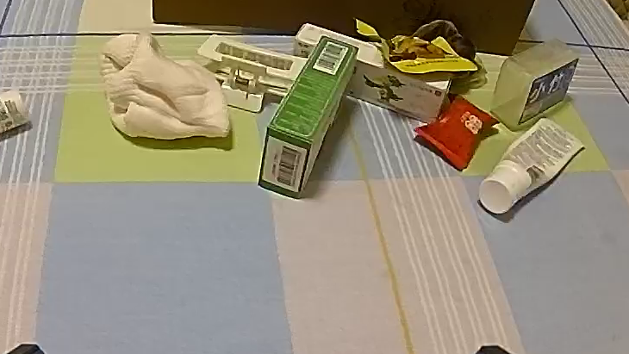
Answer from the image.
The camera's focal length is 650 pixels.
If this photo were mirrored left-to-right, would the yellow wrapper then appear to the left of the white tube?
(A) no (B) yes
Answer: A
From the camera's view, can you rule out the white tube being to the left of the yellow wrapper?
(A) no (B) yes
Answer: B
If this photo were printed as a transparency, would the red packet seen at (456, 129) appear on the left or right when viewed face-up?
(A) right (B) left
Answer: A
